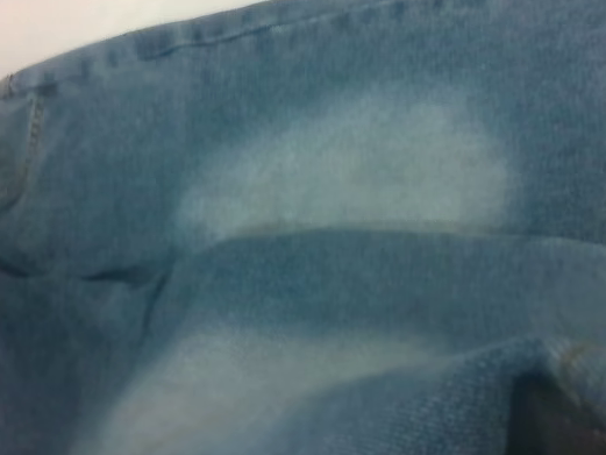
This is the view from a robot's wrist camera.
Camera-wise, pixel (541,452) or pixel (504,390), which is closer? pixel (541,452)
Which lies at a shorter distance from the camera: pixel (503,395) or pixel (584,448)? pixel (584,448)
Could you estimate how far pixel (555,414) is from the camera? around 10.8 cm
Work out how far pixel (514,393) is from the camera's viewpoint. around 12.3 cm
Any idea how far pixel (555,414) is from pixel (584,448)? around 0.9 cm
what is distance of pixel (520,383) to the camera around 12.2 cm
